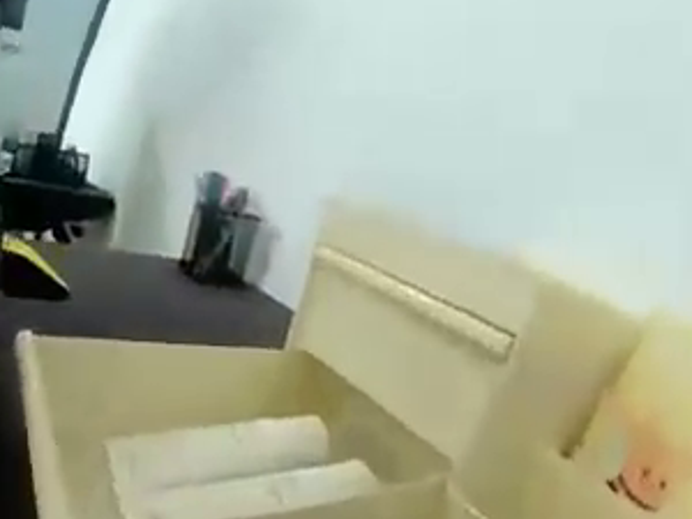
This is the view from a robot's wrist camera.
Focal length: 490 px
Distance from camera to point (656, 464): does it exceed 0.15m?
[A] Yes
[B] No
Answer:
[A]
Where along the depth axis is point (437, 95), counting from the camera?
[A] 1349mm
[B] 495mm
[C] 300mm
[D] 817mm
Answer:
[B]
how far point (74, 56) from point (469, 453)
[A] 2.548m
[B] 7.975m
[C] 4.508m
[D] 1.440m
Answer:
[A]
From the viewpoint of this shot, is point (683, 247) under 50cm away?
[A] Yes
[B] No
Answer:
[A]
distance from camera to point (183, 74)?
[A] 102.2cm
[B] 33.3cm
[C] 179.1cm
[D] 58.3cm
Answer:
[A]
